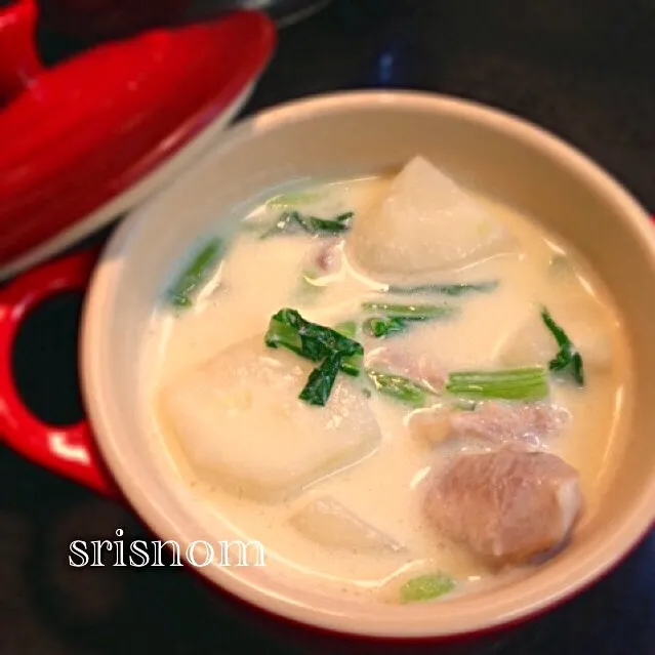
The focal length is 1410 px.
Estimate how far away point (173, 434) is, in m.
0.349
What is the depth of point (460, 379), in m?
0.353
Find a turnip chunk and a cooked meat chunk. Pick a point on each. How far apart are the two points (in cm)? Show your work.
Turnip chunk: at (267, 421), depth ≈ 33.8 cm
Cooked meat chunk: at (505, 502), depth ≈ 32.2 cm
Gap in the image plane ≈ 5.8 cm
Depth gap = 33.8 − 32.2 = 1.6 cm
Straight-line distance = √(gap in the image plane² + depth gap²) = √(5.8² + 1.6²) = 6.0 cm
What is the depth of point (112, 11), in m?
0.399
